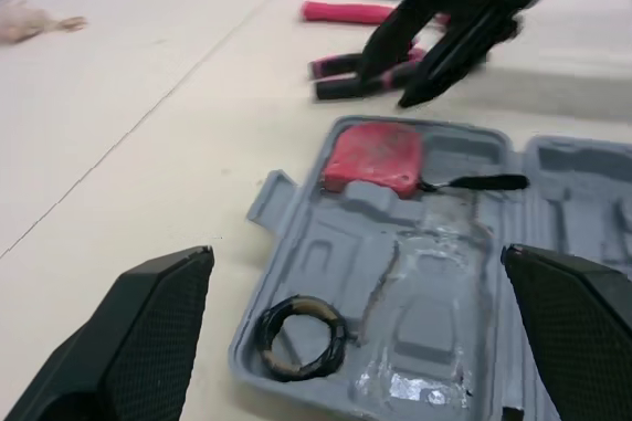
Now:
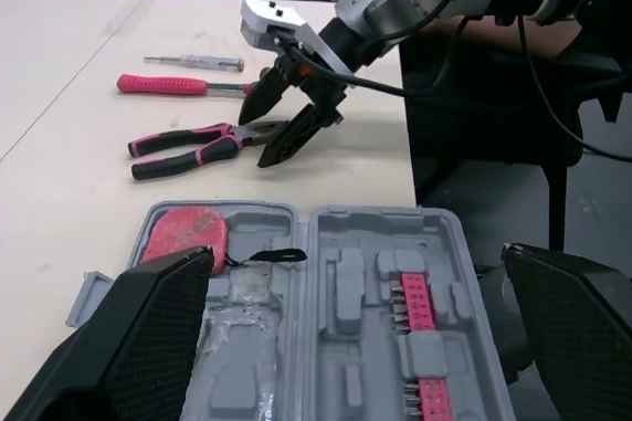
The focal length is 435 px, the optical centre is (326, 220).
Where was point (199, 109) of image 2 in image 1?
hidden
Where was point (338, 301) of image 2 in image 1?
[569, 245]
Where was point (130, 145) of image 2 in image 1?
[313, 64]
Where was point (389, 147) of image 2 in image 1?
[622, 80]
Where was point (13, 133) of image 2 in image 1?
[203, 52]
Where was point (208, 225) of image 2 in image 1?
[401, 143]
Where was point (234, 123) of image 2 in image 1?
[425, 50]
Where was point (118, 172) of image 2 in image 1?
[299, 91]
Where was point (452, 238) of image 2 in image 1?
out of view
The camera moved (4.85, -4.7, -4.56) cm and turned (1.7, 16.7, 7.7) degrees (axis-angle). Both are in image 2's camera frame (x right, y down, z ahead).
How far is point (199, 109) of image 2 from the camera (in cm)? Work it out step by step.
Same point in image 1: hidden, so can't triangulate
Depth ~ 47.6 cm
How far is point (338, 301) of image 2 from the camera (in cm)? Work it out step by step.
Same point in image 1: (569, 245)
Lens distortion: small
Without the rotation = (569, 245) rotated by (-1.7, -16.7, -7.7) degrees = (425, 233)
Parallax in x = 425 - 338 = 87 px
Pixels from centre = 425 - 326 = 99 px
Depth = (focal length * move right - pixels from centre * move ahead) / parallax = (435 * 4.85 - 99 * (-4.56)) / 87 = (2109.75 - (-451.44)) / 87 = 2561.19 / 87 = 29.4 cm
